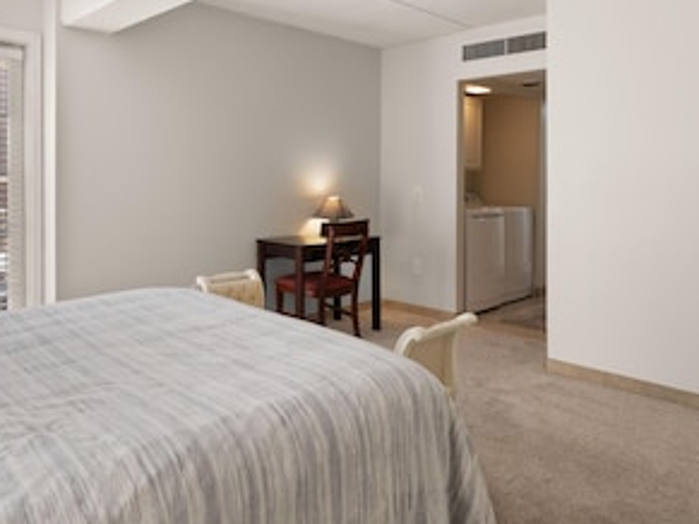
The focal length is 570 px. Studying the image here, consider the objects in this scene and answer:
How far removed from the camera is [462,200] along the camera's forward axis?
513 centimetres

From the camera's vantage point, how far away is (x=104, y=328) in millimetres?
1995

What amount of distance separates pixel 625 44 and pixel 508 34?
1.31 metres

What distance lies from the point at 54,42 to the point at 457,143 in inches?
129

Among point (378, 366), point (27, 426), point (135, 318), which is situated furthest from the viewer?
point (135, 318)

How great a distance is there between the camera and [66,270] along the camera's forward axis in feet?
11.2

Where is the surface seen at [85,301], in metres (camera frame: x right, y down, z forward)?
(-1.13, 0.16, 2.33)

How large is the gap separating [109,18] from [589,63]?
294cm

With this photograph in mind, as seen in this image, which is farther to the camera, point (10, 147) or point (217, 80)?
point (217, 80)

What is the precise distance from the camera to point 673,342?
11.4 ft

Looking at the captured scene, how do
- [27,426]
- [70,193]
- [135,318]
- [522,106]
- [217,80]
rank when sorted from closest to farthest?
[27,426] < [135,318] < [70,193] < [217,80] < [522,106]

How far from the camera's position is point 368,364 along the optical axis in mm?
1665

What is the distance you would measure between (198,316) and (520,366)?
2.59m

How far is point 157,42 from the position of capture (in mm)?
3708

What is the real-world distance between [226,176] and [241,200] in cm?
23

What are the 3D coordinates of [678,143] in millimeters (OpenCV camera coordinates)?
(1812, -688, 3349)

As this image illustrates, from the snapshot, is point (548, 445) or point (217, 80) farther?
point (217, 80)

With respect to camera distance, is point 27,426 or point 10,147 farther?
point 10,147

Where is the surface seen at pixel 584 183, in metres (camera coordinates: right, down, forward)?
(1.45, -0.51, 3.73)

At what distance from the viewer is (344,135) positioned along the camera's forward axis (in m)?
5.15

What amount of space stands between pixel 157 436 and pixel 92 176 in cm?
279

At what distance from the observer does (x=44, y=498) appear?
38.9 inches

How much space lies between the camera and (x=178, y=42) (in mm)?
3824
